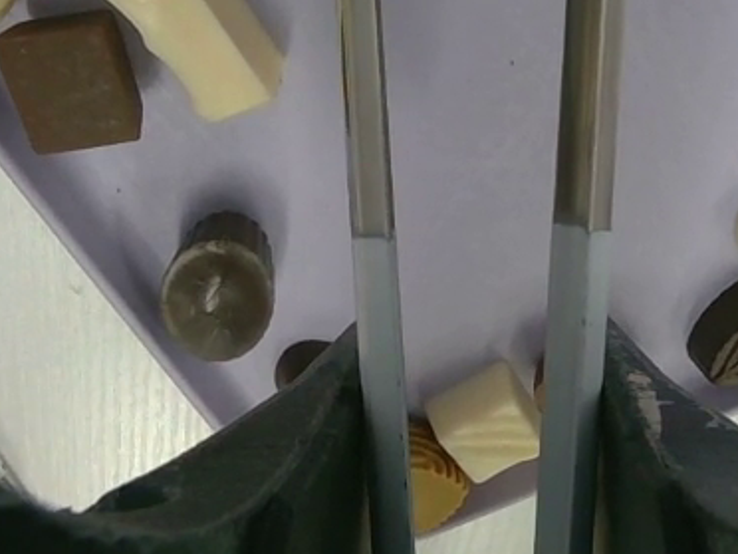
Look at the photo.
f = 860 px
1. What's the camera's distance to the surface at x=592, y=553?
4.5 in
2. What's the camera's distance to the surface at x=520, y=461?
9.9 in
3. What's the camera's distance to the surface at x=209, y=138?
7.6 in
4. What's the camera's distance to the surface at x=286, y=425?
3.8 in
5. What's the camera's distance to the surface at x=431, y=6?
7.0 in
6. What's the camera's distance to the surface at x=0, y=334?
8.7 in
7. Find the distance between the surface at x=594, y=483 and the camera.
4.1 in
